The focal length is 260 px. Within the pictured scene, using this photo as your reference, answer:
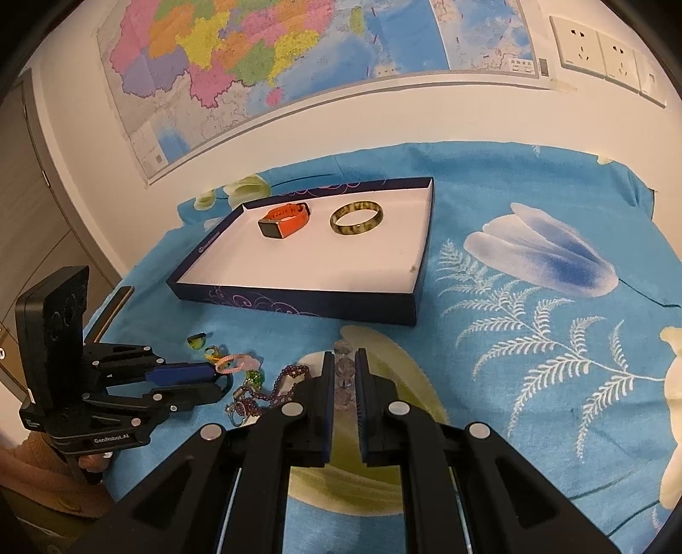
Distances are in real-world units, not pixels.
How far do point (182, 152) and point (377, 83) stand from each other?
18.06 inches

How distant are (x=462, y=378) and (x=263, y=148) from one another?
1.561 ft

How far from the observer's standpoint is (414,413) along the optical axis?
7.6 cm

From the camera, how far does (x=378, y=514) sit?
9.6cm

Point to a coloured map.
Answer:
(273, 64)

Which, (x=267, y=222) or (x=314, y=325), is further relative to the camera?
(x=267, y=222)

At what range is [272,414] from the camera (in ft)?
0.247

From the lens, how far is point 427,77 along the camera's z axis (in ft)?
0.832

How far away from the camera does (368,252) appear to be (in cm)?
24.6

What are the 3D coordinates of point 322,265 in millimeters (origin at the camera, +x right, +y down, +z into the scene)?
(-19, -28, 253)

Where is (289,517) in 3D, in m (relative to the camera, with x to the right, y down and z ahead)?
(-0.029, 0.124, 0.104)

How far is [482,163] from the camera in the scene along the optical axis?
29.9cm

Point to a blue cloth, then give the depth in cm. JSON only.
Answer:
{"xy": [533, 384], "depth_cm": 11.6}

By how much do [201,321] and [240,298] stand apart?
64mm

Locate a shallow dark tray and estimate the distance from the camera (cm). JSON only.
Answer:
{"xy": [299, 301], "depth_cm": 19.7}

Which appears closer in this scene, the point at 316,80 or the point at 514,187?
the point at 514,187

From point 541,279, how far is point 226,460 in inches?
8.92

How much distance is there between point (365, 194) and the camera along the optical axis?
0.309 meters

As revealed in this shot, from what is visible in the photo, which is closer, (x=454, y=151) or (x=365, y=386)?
(x=365, y=386)

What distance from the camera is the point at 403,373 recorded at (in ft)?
0.498
